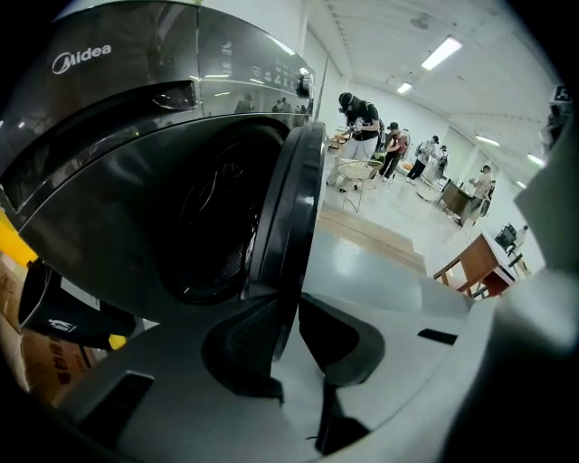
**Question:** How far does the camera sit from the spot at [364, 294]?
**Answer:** That's 70.0 cm.

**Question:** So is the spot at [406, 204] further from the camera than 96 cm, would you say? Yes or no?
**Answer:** Yes

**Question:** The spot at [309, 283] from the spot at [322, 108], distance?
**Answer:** Approximately 374.5 cm.

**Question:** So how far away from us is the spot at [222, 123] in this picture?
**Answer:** That's 12.3 cm.

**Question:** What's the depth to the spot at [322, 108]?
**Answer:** Its depth is about 257.0 cm.

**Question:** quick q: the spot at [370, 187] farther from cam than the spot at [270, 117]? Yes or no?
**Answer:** Yes

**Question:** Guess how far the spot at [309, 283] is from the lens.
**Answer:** Around 72.3 cm.

